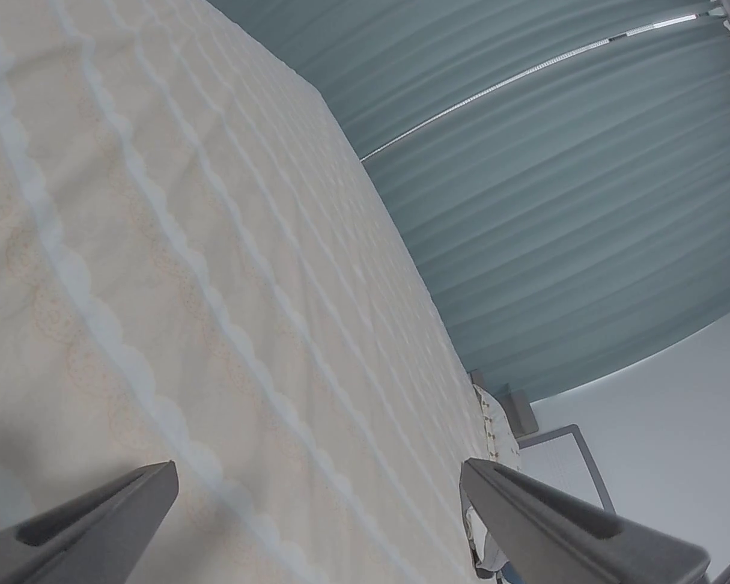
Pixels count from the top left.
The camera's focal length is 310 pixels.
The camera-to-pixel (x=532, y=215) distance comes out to 1.45 m.
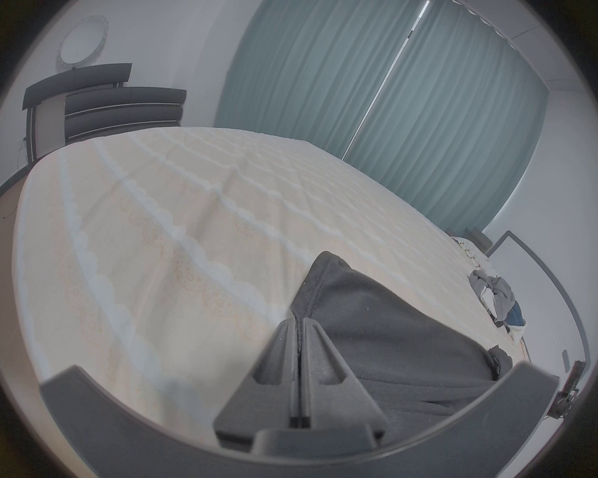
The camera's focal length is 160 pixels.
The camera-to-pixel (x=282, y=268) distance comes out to 0.15 m.
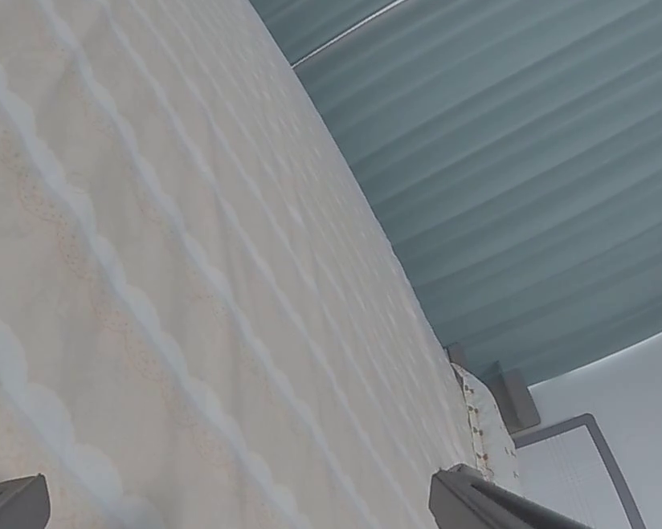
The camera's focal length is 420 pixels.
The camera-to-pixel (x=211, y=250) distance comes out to 0.27 m.
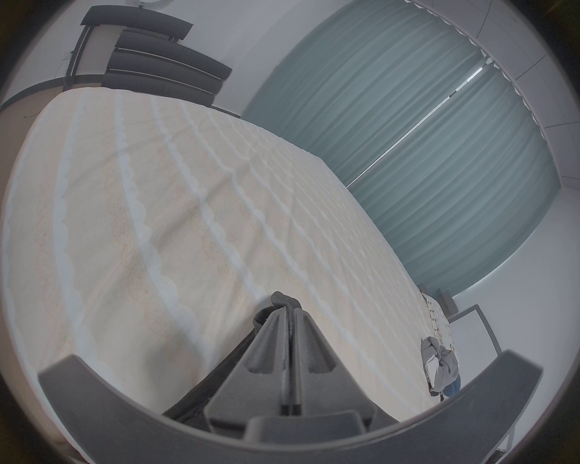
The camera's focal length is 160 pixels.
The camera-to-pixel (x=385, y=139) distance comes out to 1.16 m.
